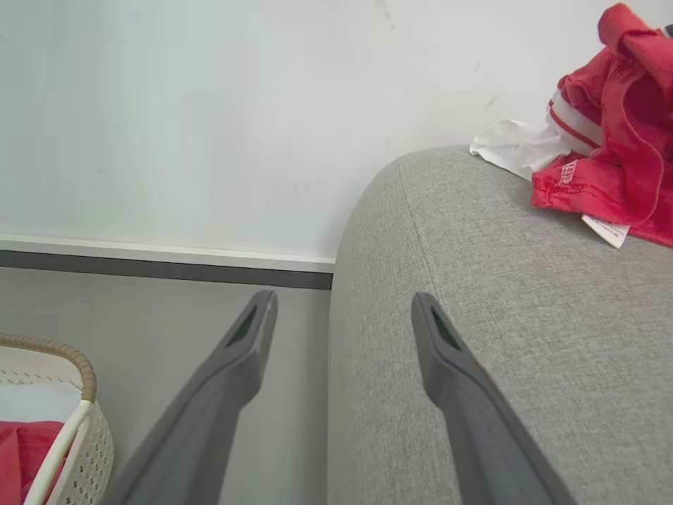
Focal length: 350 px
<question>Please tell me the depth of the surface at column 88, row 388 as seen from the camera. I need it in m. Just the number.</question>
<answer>0.293</answer>
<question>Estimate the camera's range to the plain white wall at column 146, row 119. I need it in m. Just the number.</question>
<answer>0.448</answer>
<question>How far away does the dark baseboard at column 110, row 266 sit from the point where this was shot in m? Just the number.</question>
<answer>0.587</answer>
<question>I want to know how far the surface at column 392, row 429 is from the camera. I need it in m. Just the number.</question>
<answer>0.153</answer>
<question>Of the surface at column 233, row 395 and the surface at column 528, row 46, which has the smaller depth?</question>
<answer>surface at column 233, row 395</answer>
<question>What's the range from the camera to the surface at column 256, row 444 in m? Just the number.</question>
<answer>0.406</answer>
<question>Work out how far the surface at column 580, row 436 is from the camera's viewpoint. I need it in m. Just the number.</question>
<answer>0.112</answer>
